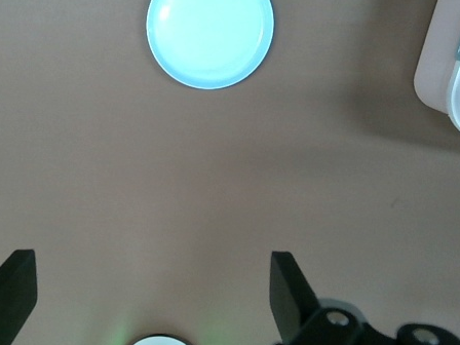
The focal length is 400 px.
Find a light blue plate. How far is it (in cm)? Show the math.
Location: (209, 13)
Endpoints: (147, 24), (273, 24)
Apparent size = 273 − 147 = 126 px
Actual size ≈ 18.5 cm
Depth = focal length × actual size ÷ apparent size = 400 × 18.5 ÷ 126 = 58.7 cm
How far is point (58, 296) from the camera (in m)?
0.71
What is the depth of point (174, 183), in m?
0.66
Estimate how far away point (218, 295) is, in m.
0.70
